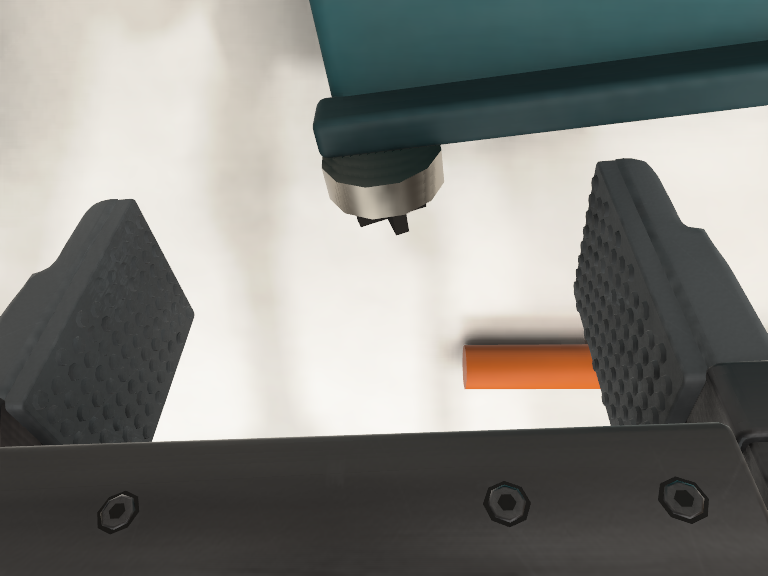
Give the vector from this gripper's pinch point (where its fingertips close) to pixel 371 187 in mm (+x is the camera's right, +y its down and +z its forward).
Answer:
(1, -11, -18)

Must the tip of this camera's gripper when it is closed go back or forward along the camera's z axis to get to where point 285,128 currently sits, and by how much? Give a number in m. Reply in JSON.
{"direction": "forward", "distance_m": 0.036}

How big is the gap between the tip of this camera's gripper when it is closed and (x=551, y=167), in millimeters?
75

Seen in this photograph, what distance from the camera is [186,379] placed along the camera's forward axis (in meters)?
0.260

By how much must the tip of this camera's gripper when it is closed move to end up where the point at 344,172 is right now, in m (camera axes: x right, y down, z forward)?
(-0.005, -0.014, -0.013)

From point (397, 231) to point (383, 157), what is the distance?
0.017m

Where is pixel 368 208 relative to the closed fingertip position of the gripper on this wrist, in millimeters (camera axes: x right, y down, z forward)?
(0, -7, -14)

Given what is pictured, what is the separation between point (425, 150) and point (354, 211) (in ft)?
0.064

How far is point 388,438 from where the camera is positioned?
68 mm

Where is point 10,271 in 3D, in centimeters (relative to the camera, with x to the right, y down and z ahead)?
(-13.8, -0.6, 21.2)

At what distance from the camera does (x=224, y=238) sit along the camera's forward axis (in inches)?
7.80

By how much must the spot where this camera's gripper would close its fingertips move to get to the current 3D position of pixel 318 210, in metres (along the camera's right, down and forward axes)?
(-0.018, -0.016, 0.057)

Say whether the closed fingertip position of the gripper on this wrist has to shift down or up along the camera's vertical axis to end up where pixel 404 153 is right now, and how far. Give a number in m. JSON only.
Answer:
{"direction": "up", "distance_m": 0.019}

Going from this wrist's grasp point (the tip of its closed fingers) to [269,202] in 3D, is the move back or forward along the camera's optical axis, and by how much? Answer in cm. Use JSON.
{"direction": "forward", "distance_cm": 5.5}

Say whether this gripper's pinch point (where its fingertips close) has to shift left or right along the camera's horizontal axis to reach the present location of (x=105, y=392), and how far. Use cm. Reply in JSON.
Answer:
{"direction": "left", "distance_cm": 4.9}

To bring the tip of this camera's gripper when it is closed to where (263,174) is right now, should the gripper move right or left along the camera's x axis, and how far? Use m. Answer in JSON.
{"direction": "left", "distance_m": 0.034}

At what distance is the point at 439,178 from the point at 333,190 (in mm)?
22

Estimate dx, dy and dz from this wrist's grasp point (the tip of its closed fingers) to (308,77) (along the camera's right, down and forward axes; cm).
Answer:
(-1.7, -4.8, 2.4)

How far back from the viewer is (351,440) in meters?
0.068

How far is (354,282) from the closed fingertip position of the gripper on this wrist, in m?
0.082
